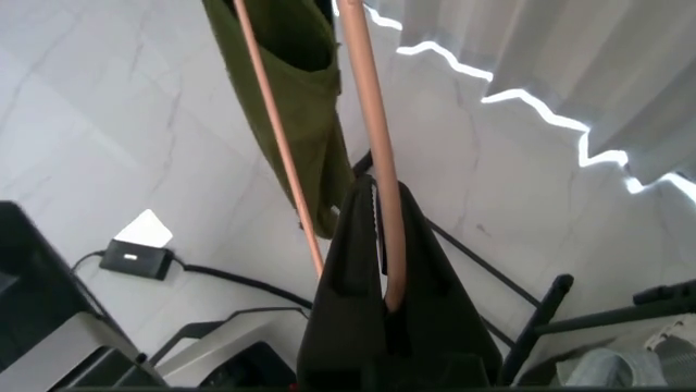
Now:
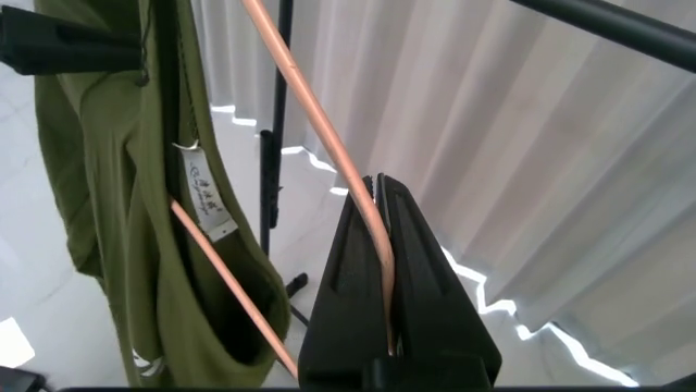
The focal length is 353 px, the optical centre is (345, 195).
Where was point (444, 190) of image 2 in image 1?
[540, 23]
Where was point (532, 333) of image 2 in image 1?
[645, 186]
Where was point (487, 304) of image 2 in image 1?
[591, 155]
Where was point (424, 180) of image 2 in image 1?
[513, 15]
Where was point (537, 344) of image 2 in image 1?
[652, 197]
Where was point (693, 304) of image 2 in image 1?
out of view
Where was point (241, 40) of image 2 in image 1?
out of view
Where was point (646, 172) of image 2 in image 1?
out of view
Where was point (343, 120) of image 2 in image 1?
out of view
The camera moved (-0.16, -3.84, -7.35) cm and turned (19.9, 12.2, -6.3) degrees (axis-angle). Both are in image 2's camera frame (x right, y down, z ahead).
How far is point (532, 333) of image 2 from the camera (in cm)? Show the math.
Match in image 1: (645, 186)
Lens distortion: small
Corrected for the turn = (645, 186) rotated by (-19.9, -12.2, 6.3) degrees = (541, 333)
Disparity in x = 541 - 532 = 9 px, too small to triangulate
Depth ~ 132.5 cm
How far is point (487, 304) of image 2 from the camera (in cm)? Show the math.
Match in image 1: (591, 155)
Lens distortion: small
Corrected for the turn = (591, 155) rotated by (-19.9, -12.2, 6.3) degrees = (494, 299)
Disparity in x = 494 - 487 = 7 px, too small to triangulate
Depth ~ 138.7 cm
